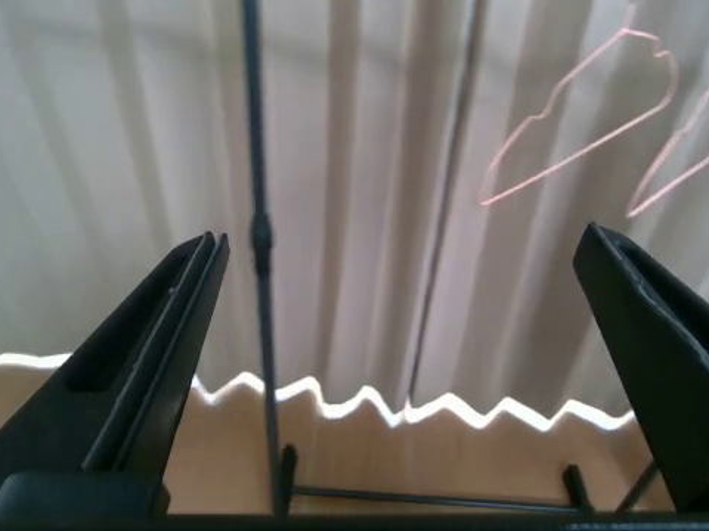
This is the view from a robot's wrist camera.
From the lens, the spot at pixel 635,188 is about ninety-six centimetres away.
From the spot at pixel 635,188 to the spot at pixel 387,294 it is fifty-eight centimetres.
The Euclidean distance from the spot at pixel 80,173 to the spot at pixel 526,199 measures ninety-four centimetres.
